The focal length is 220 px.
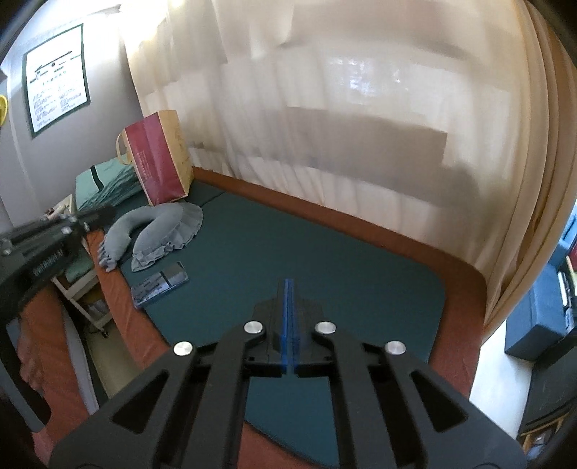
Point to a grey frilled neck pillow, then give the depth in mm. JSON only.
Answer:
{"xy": [158, 231], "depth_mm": 592}

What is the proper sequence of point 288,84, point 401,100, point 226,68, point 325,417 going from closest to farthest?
point 325,417
point 401,100
point 288,84
point 226,68

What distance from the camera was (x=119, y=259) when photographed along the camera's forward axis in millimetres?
561

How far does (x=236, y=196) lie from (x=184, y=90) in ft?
1.86

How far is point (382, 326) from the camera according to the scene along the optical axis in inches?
14.88

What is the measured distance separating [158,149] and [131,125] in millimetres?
144

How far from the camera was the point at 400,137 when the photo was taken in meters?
0.43

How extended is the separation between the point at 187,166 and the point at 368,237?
726mm

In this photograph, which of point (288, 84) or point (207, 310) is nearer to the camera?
point (207, 310)

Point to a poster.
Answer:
[55,77]

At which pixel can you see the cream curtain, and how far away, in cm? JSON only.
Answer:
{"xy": [325, 107], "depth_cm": 49.5}

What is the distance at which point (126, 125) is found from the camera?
1.12m

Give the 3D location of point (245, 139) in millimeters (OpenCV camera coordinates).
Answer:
(-154, -342, 746)

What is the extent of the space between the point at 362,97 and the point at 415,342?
1.746 feet

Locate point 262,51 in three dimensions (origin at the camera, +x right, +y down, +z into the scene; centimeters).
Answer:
(-7.1, -51.3, 46.9)

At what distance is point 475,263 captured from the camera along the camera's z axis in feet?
1.50

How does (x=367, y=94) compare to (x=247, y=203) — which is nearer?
(x=367, y=94)

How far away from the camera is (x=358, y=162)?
54.5 cm

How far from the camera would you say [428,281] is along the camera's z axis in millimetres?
443

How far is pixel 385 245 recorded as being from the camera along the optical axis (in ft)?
1.82
